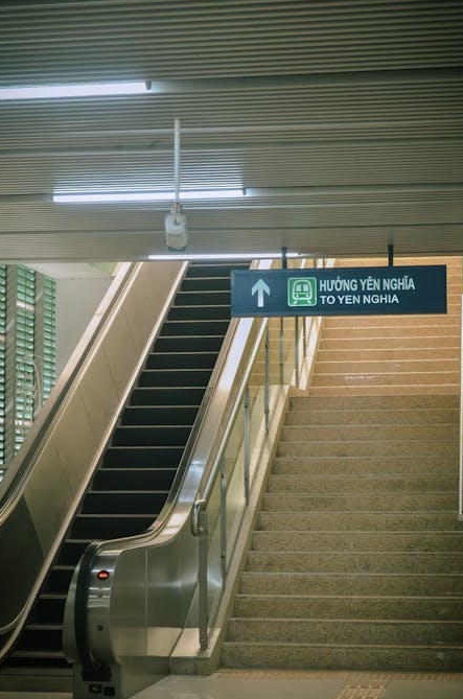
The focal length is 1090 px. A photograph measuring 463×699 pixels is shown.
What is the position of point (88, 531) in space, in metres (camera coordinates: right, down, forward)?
(-1.36, 1.72, 10.32)

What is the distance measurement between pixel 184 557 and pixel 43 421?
228 centimetres

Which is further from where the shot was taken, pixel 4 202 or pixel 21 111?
pixel 4 202

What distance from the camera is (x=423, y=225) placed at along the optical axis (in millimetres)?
8371

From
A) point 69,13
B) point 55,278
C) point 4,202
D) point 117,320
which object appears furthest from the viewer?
point 55,278

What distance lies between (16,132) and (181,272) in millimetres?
8450

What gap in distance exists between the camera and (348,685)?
790 cm

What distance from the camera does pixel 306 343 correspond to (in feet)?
44.3

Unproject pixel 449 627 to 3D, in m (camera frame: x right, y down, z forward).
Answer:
(1.75, 2.23, 8.76)

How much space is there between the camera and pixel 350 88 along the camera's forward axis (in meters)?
5.50

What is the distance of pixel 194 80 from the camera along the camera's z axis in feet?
17.6

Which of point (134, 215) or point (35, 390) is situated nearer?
point (134, 215)

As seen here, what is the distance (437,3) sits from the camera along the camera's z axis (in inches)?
177

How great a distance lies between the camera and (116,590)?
7.34 meters

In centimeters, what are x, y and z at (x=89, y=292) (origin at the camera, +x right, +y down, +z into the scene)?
(-192, -78, 1467)

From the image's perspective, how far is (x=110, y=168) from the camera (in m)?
6.98

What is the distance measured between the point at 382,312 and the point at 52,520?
370cm

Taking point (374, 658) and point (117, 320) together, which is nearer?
point (374, 658)

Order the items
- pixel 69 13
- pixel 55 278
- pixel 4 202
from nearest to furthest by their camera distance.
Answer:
pixel 69 13 < pixel 4 202 < pixel 55 278

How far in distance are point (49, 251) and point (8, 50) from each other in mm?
4755

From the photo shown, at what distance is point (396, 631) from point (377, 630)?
15 centimetres

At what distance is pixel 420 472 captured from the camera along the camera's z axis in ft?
35.7

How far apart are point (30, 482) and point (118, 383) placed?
105 inches
